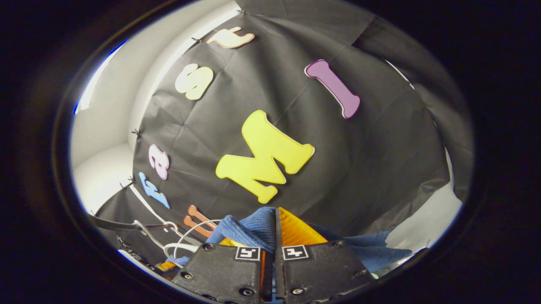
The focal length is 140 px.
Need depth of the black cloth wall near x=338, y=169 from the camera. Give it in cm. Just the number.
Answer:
51.2
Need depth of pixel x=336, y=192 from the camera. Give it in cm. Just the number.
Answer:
54.4
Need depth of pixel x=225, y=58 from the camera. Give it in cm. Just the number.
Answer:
45.9
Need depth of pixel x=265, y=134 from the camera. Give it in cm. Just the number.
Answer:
49.4
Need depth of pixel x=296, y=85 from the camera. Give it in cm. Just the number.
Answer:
45.2
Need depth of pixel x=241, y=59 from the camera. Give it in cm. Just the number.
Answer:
44.9
